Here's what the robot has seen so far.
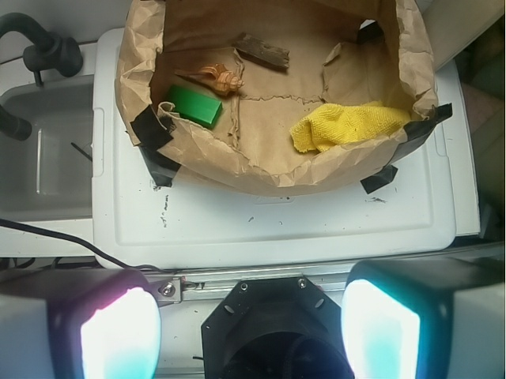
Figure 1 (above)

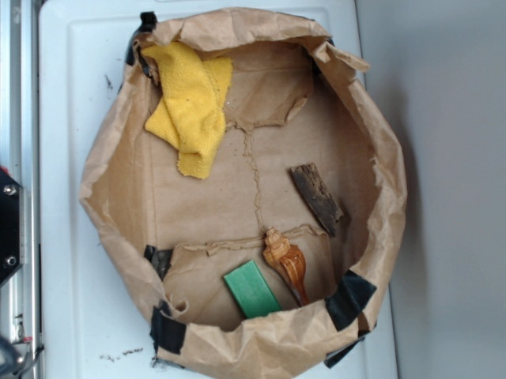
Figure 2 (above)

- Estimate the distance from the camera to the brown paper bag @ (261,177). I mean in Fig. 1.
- 0.159m
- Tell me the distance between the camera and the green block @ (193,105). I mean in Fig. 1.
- 0.285m
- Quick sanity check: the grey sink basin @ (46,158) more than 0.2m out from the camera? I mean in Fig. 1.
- yes
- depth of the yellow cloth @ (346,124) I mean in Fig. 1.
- 0.258m
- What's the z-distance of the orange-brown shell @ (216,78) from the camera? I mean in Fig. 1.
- 0.275m
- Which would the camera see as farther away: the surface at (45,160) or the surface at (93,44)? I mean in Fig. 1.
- the surface at (45,160)
